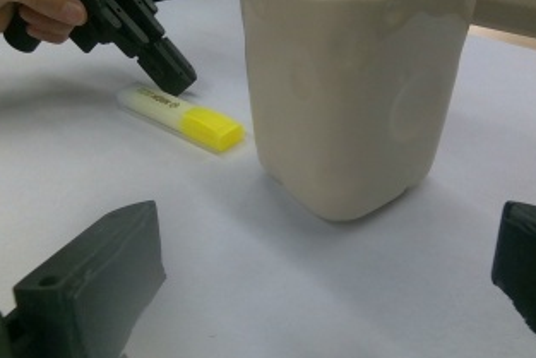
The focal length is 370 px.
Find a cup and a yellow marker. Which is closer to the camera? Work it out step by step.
Cup: at (355, 48), depth ≈ 12.6 cm
Yellow marker: at (211, 127), depth ≈ 24.1 cm
Depths: 12.6 < 24.1
Answer: cup
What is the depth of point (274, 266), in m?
0.171
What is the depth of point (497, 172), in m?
0.217
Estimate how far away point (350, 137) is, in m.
0.149
